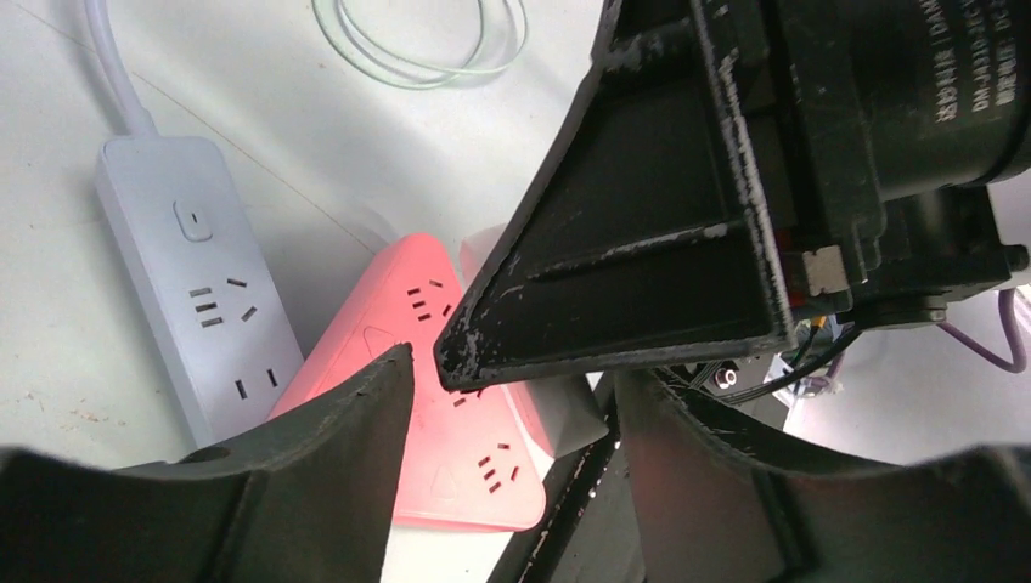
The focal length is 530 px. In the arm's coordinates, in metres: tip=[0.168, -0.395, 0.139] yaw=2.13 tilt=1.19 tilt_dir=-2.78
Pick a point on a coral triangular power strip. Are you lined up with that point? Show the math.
Coral triangular power strip: at (471, 486)
Going straight down, the gripper lands at: (513, 359)
Offset right in the image ≈ 0.025 m (measured parallel to the ground, though from here the point appears left of the landing spot)
Offset up in the image ≈ -0.041 m
Image right, in the arm's axes = (cos(yaw), sin(yaw)) = (cos(2.13), sin(2.13)) = (-0.531, 0.848)
Image up, in the arm's axes = (-sin(yaw), cos(yaw)) = (-0.848, -0.531)
Move = offset right · image right + offset up · image up = 0.025 · (-0.531, 0.848) + (-0.041) · (-0.848, -0.531) = (0.021, 0.043) m
New position = tip + move = (0.168, -0.395) + (0.021, 0.043) = (0.189, -0.352) m
Length of the move = √(0.021² + 0.043²) = 0.048 m
Lined up (within 0.02 m)? 0.048 ≥ 0.02, so no
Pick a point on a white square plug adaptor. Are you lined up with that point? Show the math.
White square plug adaptor: at (173, 209)
Going straight down, the gripper lands at: (513, 359)
Offset right in the image ≈ -0.103 m
Offset up in the image ≈ 0.066 m
Image right, in the arm's axes = (cos(yaw), sin(yaw)) = (cos(2.13), sin(2.13)) = (-0.531, 0.848)
Image up, in the arm's axes = (-sin(yaw), cos(yaw)) = (-0.848, -0.531)
Move = offset right · image right + offset up · image up = -0.103 · (-0.531, 0.848) + 0.066 · (-0.848, -0.531) = (-0.001, -0.122) m
New position = tip + move = (0.168, -0.395) + (-0.001, -0.122) = (0.167, -0.517) m
Length of the move = √((-0.001)² + (-0.122)²) = 0.122 m
Lined up (within 0.02 m)? 0.122 ≥ 0.02, so no
